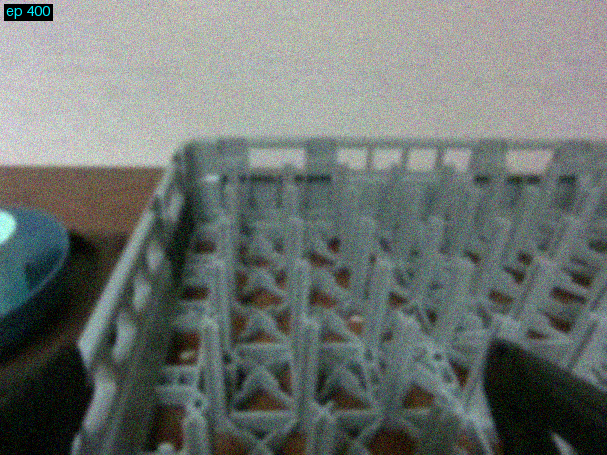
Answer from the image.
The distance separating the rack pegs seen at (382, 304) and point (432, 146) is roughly 8 in.
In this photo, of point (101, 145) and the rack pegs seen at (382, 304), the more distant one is point (101, 145).
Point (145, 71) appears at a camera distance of 21 in.
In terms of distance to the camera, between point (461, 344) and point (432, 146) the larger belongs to point (432, 146).
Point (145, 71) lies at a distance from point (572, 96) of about 23 in.
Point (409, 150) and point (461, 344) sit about 8 in from each other.
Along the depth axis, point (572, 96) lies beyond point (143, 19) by 3 in.
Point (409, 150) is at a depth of 17 in.
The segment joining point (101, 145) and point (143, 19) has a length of 7 in.
